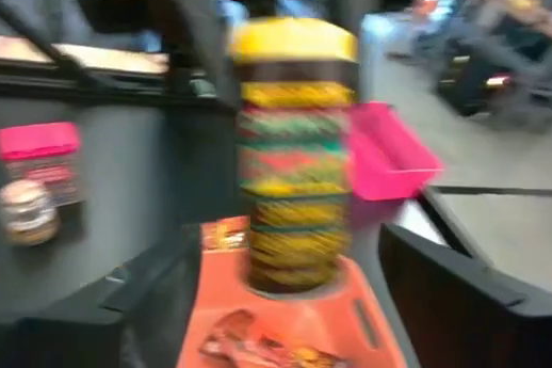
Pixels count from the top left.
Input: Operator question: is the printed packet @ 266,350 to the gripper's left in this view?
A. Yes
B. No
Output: A
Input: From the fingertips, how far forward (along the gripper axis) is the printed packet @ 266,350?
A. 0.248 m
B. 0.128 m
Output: B
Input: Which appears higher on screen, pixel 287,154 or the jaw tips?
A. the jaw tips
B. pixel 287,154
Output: B
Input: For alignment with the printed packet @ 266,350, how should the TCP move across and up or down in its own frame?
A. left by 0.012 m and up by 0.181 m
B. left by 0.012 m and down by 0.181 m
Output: B
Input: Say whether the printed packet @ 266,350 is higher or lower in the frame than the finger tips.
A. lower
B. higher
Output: A
